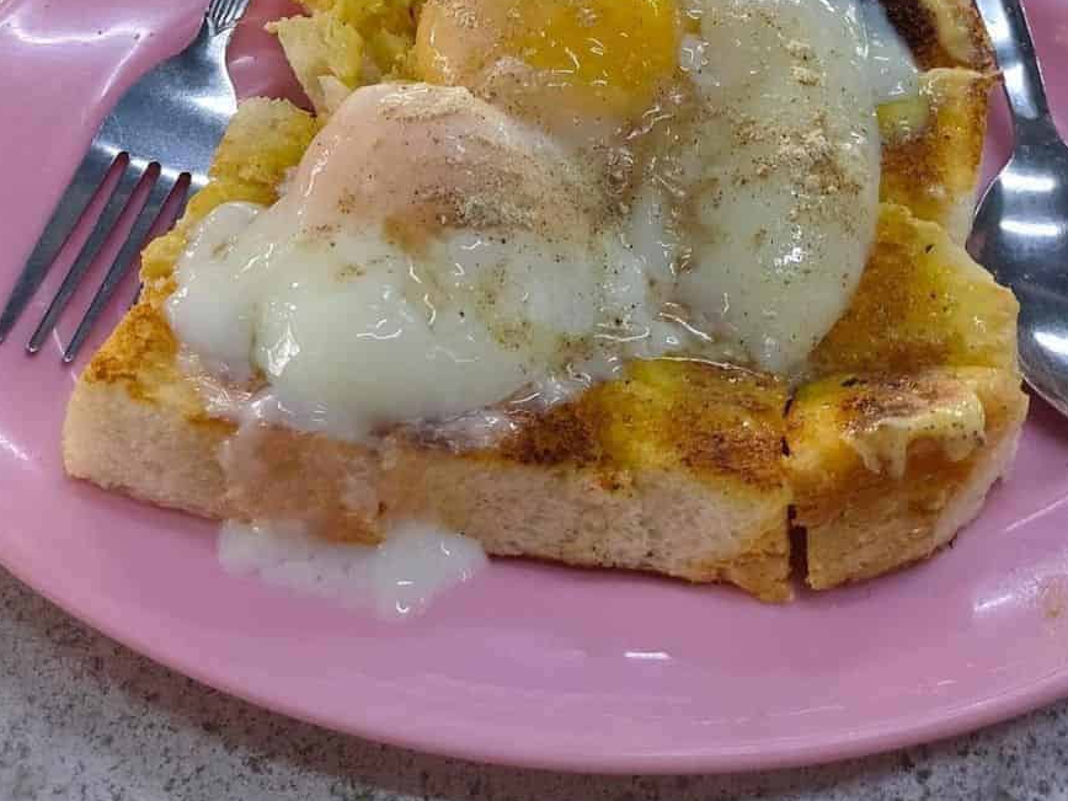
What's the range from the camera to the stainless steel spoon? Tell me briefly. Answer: The depth is 36.5 centimeters.
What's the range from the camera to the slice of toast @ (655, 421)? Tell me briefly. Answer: The depth is 32.8 centimeters.
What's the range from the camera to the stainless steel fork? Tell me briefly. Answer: The depth is 38.0 centimeters.
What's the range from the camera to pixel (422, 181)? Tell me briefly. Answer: The depth is 33.2 centimeters.
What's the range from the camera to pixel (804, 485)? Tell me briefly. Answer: The depth is 31.9 centimeters.
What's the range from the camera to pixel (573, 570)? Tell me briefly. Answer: The depth is 32.7 centimeters.
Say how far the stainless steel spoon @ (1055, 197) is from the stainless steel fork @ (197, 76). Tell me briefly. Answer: Somewhere around 14.6 centimeters.
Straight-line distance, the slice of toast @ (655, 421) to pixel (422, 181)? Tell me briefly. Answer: About 5.0 centimeters, straight-line.
